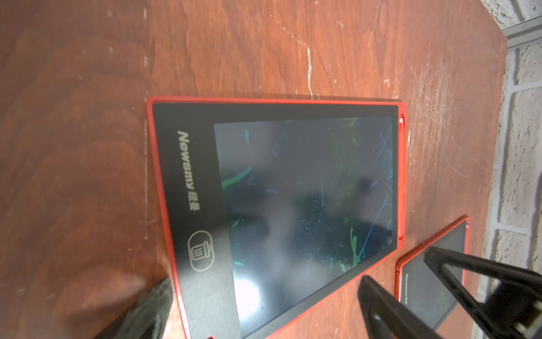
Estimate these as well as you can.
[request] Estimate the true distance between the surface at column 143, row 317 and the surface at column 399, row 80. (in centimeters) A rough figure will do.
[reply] Roughly 24 centimeters.
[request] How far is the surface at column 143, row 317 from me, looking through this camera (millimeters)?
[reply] The depth is 72 millimeters.
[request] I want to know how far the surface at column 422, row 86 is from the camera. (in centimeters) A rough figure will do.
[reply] It's 20 centimeters away.
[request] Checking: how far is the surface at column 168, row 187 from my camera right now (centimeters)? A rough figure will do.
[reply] About 9 centimeters from the camera.
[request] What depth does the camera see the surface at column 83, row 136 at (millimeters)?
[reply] I'd say 73 millimeters.
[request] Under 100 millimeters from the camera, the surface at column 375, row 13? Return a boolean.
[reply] false
